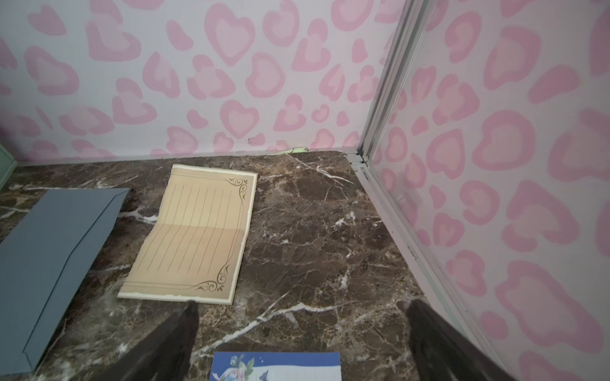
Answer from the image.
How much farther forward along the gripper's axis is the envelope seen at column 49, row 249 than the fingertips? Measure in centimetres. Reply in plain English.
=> To be level with the envelope seen at column 49, row 249, the gripper must still advance 13.9 centimetres.
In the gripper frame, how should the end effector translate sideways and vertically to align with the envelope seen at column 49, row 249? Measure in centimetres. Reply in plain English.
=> The in-plane displacement from the gripper axis to the envelope seen at column 49, row 249 amounts to 31.3 centimetres to the left and 8.9 centimetres down.
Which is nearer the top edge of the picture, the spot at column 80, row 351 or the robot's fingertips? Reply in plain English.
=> The robot's fingertips are closer to the top edge than the spot at column 80, row 351.
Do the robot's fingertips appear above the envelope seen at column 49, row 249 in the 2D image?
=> No.
